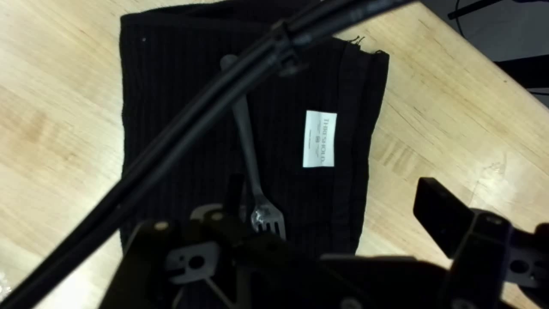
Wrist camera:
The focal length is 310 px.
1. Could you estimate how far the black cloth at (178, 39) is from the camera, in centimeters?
Approximately 20.0 cm.
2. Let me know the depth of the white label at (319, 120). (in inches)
Approximately 8.7 in.
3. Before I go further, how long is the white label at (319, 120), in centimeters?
Approximately 3.9 cm.
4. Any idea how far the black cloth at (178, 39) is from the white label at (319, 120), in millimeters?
Approximately 107 mm.
